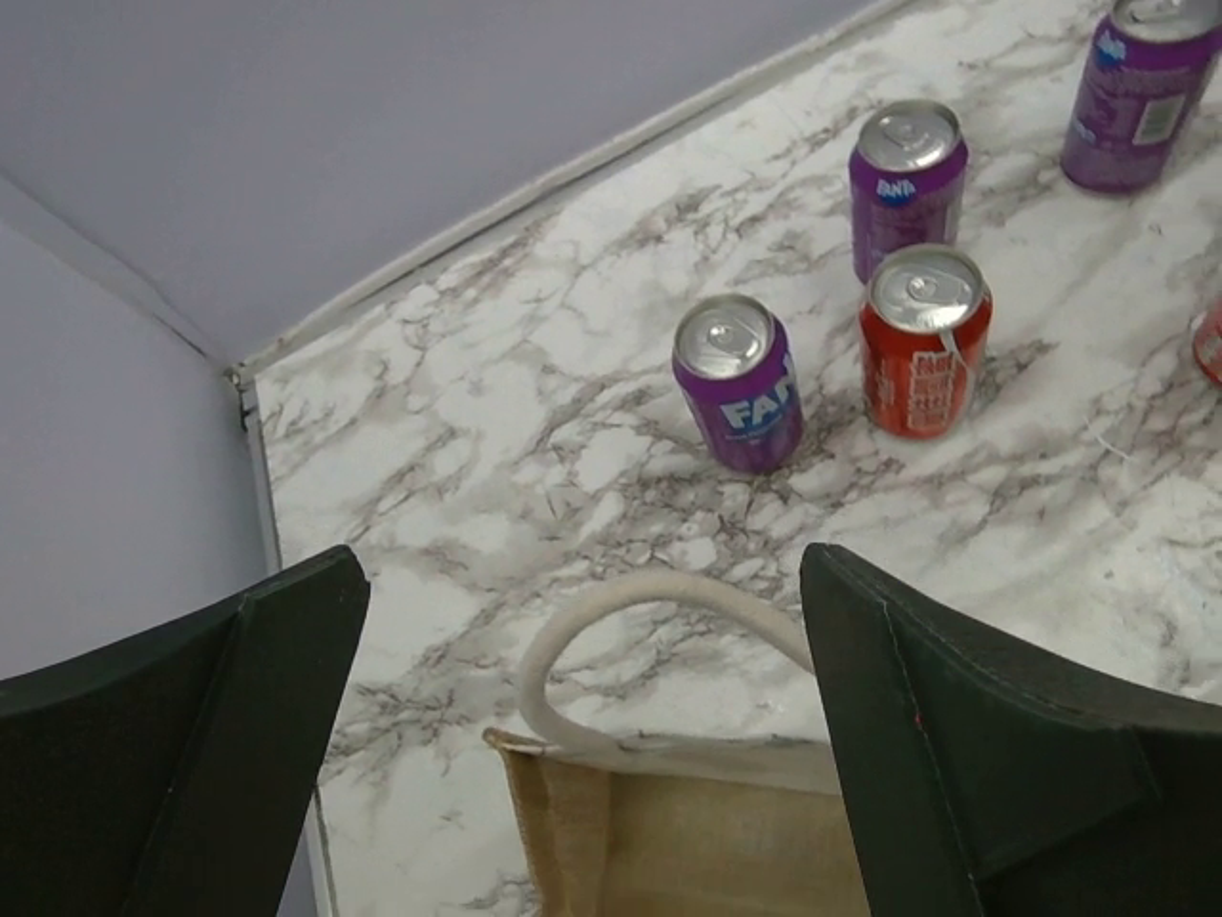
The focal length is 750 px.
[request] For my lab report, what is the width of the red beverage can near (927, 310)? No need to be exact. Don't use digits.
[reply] Six centimetres
